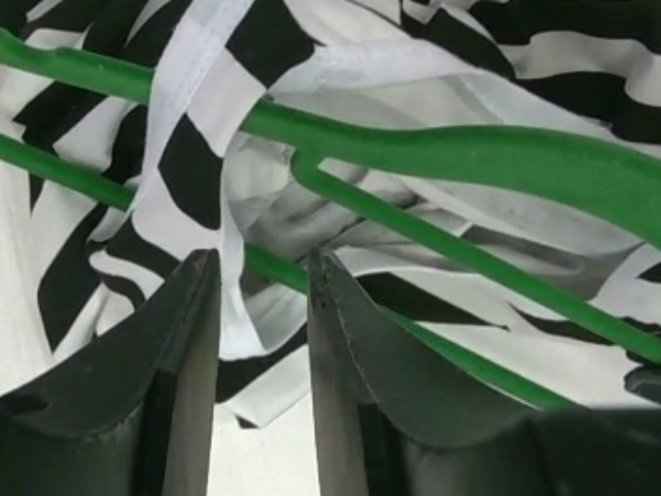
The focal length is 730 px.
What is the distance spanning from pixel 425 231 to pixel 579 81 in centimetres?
11.6

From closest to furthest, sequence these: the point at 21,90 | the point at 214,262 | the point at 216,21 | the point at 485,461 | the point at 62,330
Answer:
the point at 485,461 → the point at 214,262 → the point at 216,21 → the point at 21,90 → the point at 62,330

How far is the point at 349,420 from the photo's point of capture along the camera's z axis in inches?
2.70

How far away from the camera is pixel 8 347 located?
0.287m

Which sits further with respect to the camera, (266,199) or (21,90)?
(266,199)

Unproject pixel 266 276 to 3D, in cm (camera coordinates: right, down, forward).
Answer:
(-2.3, 1.0, 25.9)

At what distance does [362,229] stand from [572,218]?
77 millimetres

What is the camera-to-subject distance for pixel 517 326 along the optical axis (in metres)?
0.328

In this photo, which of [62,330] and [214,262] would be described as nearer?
[214,262]

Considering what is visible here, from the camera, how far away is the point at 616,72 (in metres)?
0.275

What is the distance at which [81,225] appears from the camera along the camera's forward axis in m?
0.239

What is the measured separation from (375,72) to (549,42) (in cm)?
12.1

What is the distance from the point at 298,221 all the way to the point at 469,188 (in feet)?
0.213

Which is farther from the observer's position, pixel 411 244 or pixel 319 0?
pixel 411 244

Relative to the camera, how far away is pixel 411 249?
0.944 ft

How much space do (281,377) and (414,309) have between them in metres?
0.064

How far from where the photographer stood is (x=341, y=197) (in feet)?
0.679

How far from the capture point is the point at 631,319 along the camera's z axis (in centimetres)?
31.2

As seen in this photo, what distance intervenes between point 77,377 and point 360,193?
135 millimetres

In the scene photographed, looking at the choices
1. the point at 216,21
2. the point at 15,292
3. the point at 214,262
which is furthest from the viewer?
the point at 15,292

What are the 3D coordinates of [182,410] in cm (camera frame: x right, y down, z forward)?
(-1.7, 1.8, 8.3)

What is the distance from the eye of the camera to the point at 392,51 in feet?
0.638

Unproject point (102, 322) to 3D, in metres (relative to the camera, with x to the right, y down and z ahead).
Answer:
(-0.081, 0.026, 0.256)
